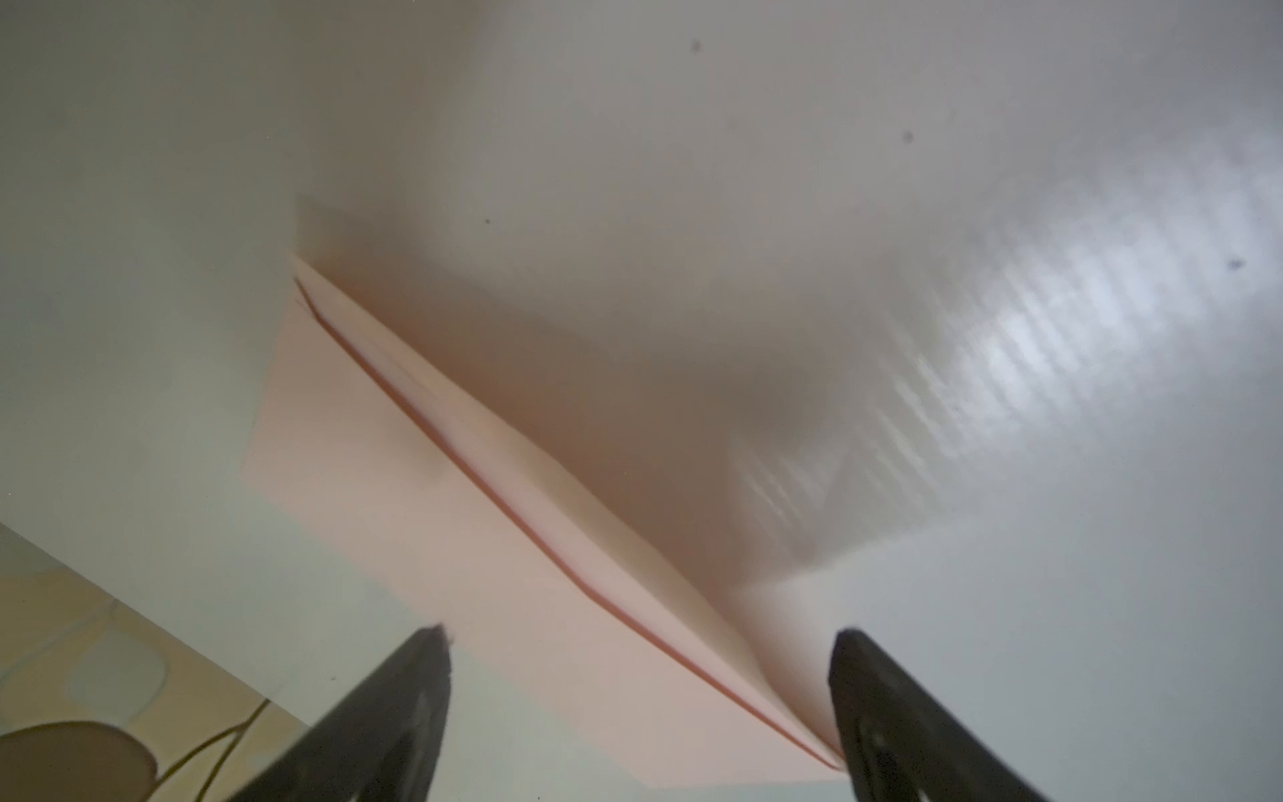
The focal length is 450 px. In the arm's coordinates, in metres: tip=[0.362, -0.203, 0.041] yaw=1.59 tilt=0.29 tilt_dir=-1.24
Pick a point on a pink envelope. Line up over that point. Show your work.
Pink envelope: pixel (381, 455)
Spot straight below the gripper: (667, 547)
Error right in the picture ≈ -0.088 m
Error up in the picture ≈ 0.010 m
Picture right, in the arm's axes = (cos(yaw), sin(yaw)) = (cos(1.59), sin(1.59)) = (-0.019, 1.000)
Picture up, in the arm's axes = (-sin(yaw), cos(yaw)) = (-1.000, -0.019)
Move = error right × picture right + error up × picture up = -0.088 × (-0.019, 1.000) + 0.010 × (-1.000, -0.019) = (-0.008, -0.088) m
Goal = tip + move = (0.362, -0.203) + (-0.008, -0.088) = (0.354, -0.291) m
Distance to move = √((-0.008)² + (-0.088)²) = 0.088 m
Already lined up (within 0.02 m)? 0.088 ≥ 0.02, so no
